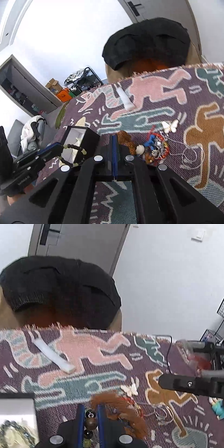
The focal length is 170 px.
<question>Of the two, pixel (93,249) and pixel (113,308), which one is farther back?</question>
<answer>Pixel (93,249).</answer>
<question>What's the range from the camera to pixel (84,274) in cm?</question>
<answer>61.1 cm.</answer>
<question>Of pixel (76,303) and pixel (40,292), which has the smaller depth?</question>
<answer>Pixel (40,292).</answer>
<question>Now find how far pixel (84,274) is from pixel (76,303). (Unit: cm)</question>
<answer>12.1 cm.</answer>
<question>From the camera, how far is pixel (68,274) in cm?</question>
<answer>57.3 cm.</answer>
<question>Work out how far pixel (106,296) is from the camera's viewpoint. (Unit: cm)</question>
<answer>63.5 cm.</answer>
<question>What is the Euclidean distance between pixel (106,296) and pixel (113,308) in cm?</question>
<answer>5.5 cm.</answer>
<question>How far is pixel (93,249) from pixel (40,292) in cm?</question>
<answer>125.9 cm.</answer>
